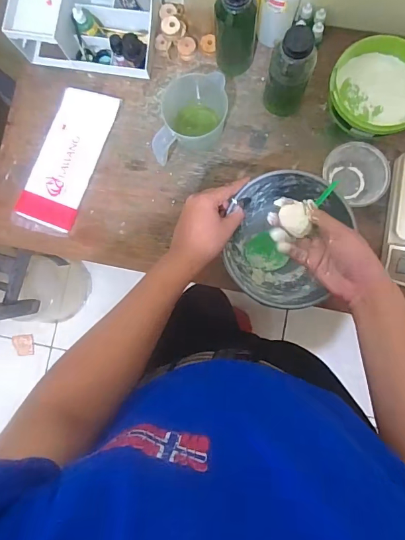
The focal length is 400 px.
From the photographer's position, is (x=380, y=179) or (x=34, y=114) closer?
(x=380, y=179)

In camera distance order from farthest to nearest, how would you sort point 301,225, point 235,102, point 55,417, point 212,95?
point 235,102 > point 212,95 > point 301,225 > point 55,417

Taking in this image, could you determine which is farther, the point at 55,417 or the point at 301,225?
the point at 301,225

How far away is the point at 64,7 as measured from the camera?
2.062ft

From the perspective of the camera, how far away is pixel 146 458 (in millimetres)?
278

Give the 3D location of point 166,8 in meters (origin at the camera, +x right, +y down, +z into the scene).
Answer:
(-0.064, -0.465, 0.678)

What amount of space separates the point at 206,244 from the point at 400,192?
341 millimetres

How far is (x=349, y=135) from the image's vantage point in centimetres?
67.0

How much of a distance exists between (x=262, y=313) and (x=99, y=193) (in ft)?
2.681

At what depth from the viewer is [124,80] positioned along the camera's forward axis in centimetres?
71.2

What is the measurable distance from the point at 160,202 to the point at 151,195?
2.0cm

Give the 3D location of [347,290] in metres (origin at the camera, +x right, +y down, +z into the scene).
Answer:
(0.185, 0.024, 0.517)

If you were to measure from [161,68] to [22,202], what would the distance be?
1.145 feet

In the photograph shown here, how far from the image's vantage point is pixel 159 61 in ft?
2.308

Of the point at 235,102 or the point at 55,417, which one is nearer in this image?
the point at 55,417

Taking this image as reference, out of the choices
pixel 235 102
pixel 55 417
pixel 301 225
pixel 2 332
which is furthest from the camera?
pixel 2 332

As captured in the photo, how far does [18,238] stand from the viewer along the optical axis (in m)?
0.703

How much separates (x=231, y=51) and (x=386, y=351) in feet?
1.600

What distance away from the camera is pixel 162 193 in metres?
0.698

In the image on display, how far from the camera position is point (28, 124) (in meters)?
0.708

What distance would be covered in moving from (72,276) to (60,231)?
745mm

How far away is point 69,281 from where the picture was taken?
1418 mm

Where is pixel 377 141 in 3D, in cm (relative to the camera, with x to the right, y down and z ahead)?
(30.6, -22.6, 68.8)
